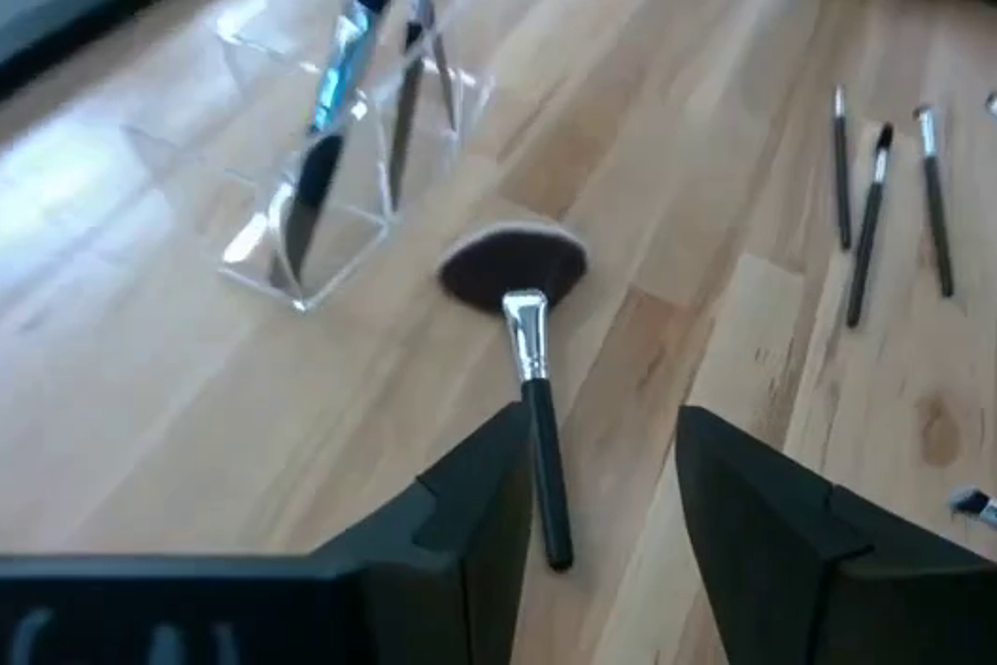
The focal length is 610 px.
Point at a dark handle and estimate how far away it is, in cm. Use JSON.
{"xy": [554, 501], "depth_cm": 22.8}
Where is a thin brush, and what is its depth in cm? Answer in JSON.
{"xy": [969, 503], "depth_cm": 25.0}
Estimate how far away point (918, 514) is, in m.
0.248
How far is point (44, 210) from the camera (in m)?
0.273
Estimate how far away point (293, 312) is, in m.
0.262
